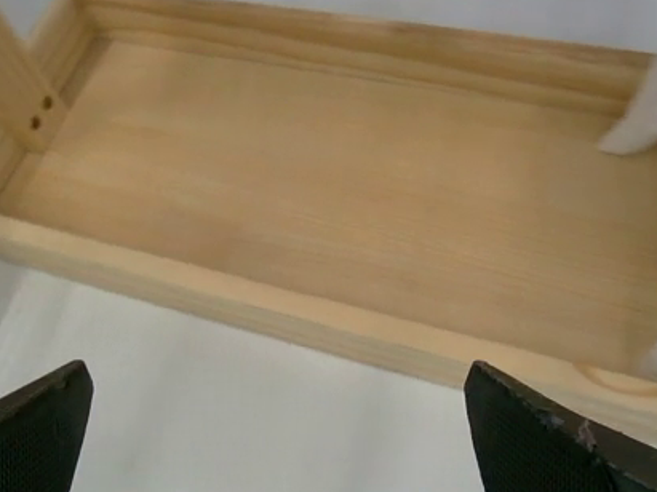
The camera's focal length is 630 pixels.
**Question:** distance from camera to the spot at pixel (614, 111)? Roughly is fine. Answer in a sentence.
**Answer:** From where the picture was taken, the spot at pixel (614, 111) is about 18in away.

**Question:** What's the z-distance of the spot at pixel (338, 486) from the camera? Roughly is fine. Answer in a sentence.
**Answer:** The spot at pixel (338, 486) sits 14in from the camera.

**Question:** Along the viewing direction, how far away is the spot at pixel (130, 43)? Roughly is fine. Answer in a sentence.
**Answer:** Relative to the camera, the spot at pixel (130, 43) sits at a depth of 22in.

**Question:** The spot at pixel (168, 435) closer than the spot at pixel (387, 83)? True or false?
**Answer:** True.

